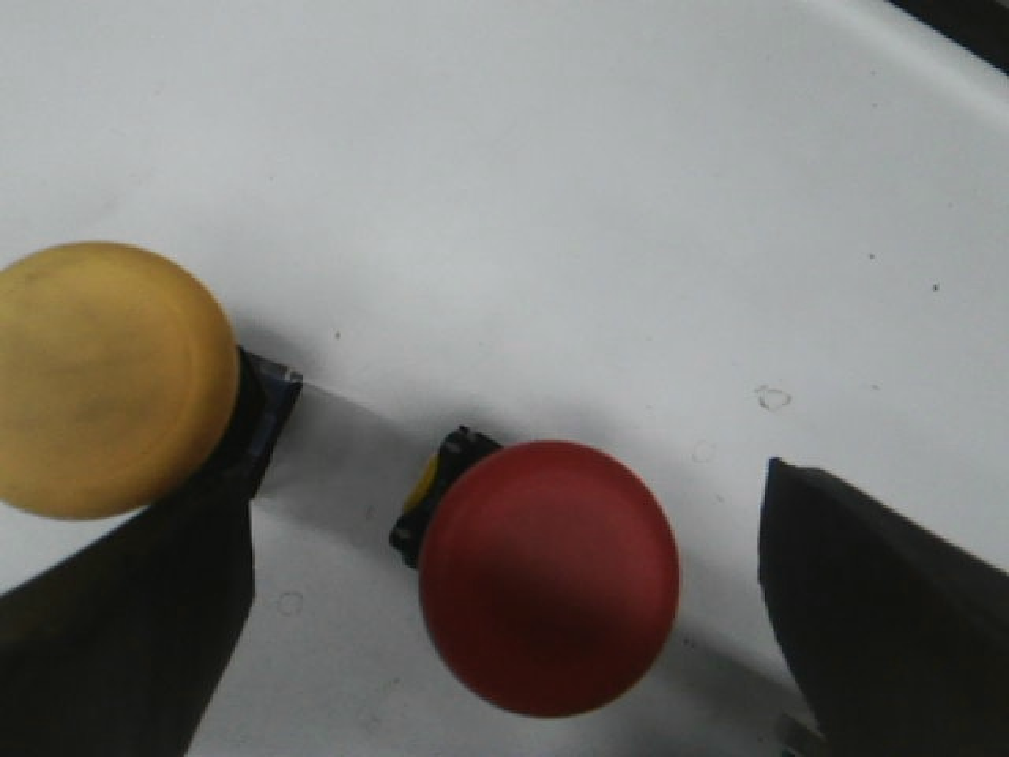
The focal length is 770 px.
the domed red button at x=552, y=566 depth: 4.4 inches
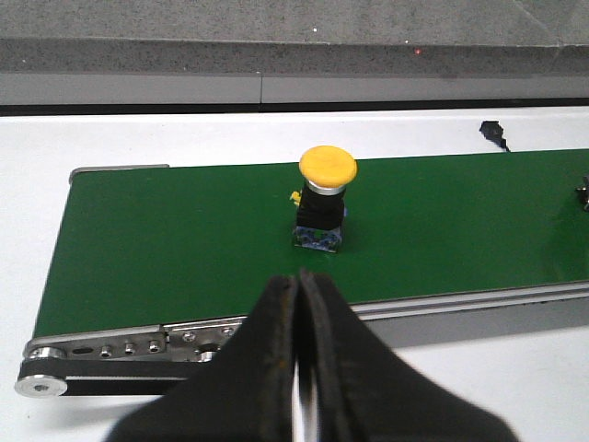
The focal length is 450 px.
the yellow button at x=328, y=166 depth: 11.3 inches
